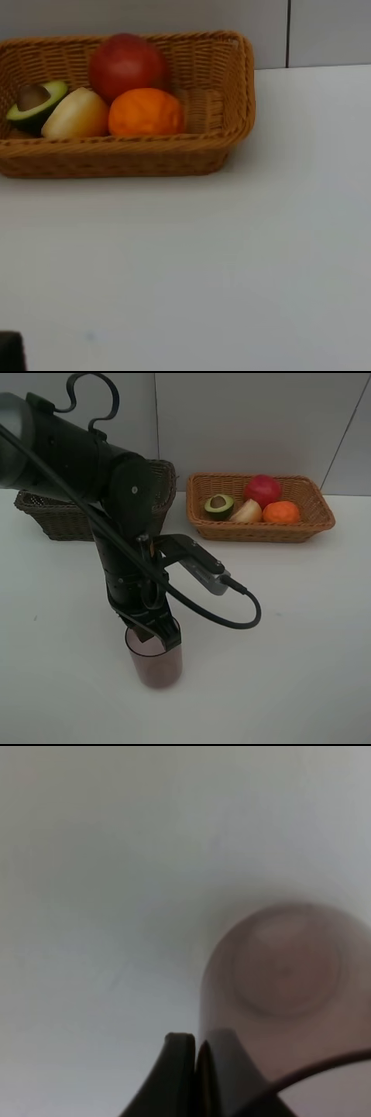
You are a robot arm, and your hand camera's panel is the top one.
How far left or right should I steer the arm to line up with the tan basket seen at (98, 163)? 4.6 inches to the left
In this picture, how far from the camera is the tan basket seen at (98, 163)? 19.9 inches
